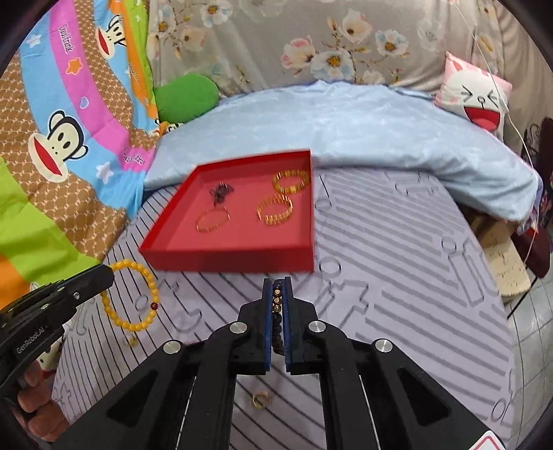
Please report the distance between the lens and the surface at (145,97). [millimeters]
approx. 683 mm
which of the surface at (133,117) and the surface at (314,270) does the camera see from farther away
the surface at (133,117)
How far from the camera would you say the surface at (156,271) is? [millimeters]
approx. 292 mm
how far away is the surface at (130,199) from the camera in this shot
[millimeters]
approx. 442 mm
